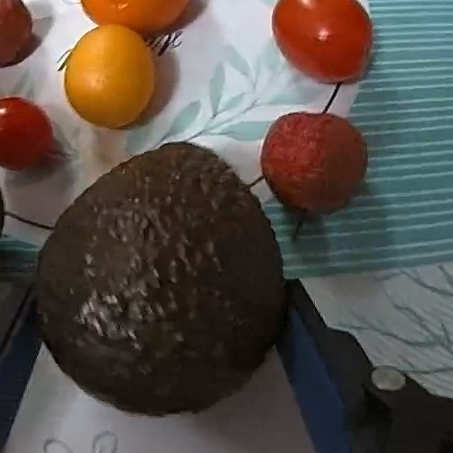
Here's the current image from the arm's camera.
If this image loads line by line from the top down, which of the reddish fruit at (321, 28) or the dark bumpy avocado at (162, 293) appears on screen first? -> The reddish fruit
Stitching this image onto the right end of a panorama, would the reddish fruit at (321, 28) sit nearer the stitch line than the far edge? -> No
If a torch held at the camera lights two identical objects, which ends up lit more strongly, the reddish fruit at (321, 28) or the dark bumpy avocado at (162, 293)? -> The dark bumpy avocado
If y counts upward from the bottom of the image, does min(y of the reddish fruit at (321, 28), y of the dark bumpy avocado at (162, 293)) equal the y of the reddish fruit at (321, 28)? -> No
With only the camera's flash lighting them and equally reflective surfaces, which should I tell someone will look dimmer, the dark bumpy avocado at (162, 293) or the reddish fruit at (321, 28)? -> The reddish fruit
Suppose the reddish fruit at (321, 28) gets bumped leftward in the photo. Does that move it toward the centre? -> Yes
